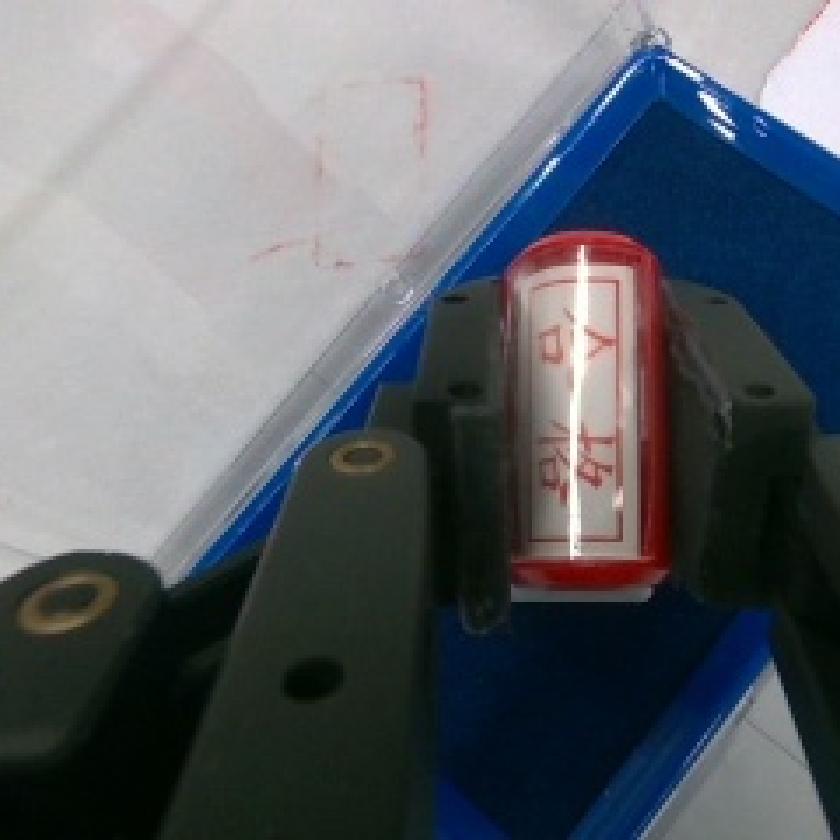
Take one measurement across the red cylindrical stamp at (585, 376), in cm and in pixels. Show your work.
Real size ≈ 4.9 cm
Edge pixels: (581, 232), (592, 589)
Size in the image = sqrt((592 - 581)^2 + (589 - 232)^2) = 357 px
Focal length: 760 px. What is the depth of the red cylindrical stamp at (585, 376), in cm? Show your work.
Distance = focal length * real size / size in the image = 760 * 4.9 / 357 = 10.4 cm
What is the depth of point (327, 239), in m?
0.159
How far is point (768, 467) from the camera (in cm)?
8.4
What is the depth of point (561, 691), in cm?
12.1
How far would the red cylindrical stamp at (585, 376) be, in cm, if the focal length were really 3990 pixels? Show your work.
Distance = focal length * real size / size in the image = 3990 * 4.9 / 357 = 54.8 cm
